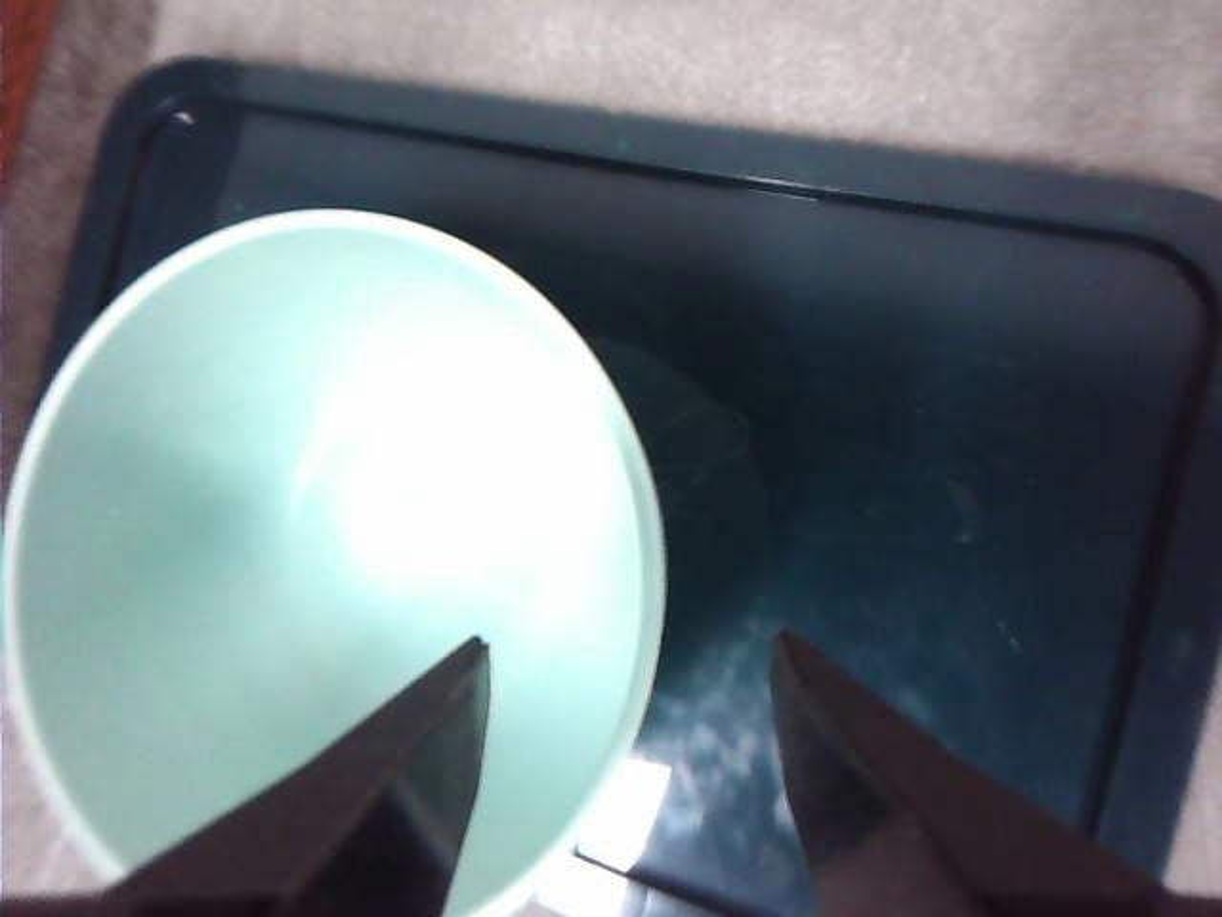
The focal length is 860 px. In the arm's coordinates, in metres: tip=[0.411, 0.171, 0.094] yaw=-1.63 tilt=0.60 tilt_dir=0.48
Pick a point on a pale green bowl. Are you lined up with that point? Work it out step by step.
Pale green bowl: at (329, 453)
Going straight down, the gripper lands at: (638, 661)
Error right in the picture ≈ -0.083 m
Error up in the picture ≈ 0.038 m
Picture right, in the arm's axes = (cos(yaw), sin(yaw)) = (cos(-1.63), sin(-1.63)) = (-0.059, -0.998)
Picture up, in the arm's axes = (-sin(yaw), cos(yaw)) = (0.998, -0.059)
Move = error right × picture right + error up × picture up = -0.083 × (-0.059, -0.998) + 0.038 × (0.998, -0.059) = (0.043, 0.081) m
Target = tip + move = (0.411, 0.171) + (0.043, 0.081) = (0.454, 0.252) m
Length of the move = √(0.043² + 0.081²) = 0.092 m
Lined up (within 0.02 m)? 0.092 ≥ 0.02, so no
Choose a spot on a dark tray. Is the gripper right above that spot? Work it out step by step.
Dark tray: at (919, 381)
Going straight down, the gripper lands at: (638, 661)
Error right in the picture ≈ 0.040 m
Error up in the picture ≈ 0.050 m
Picture right, in the arm's axes = (cos(yaw), sin(yaw)) = (cos(-1.63), sin(-1.63)) = (-0.059, -0.998)
Picture up, in the arm's axes = (-sin(yaw), cos(yaw)) = (0.998, -0.059)
Move = error right × picture right + error up × picture up = 0.040 × (-0.059, -0.998) + 0.050 × (0.998, -0.059) = (0.048, -0.043) m
Target = tip + move = (0.411, 0.171) + (0.048, -0.043) = (0.459, 0.128) m
Length of the move = √(0.048² + (-0.043)²) = 0.064 m
Lined up (within 0.02 m)? 0.064 ≥ 0.02, so no
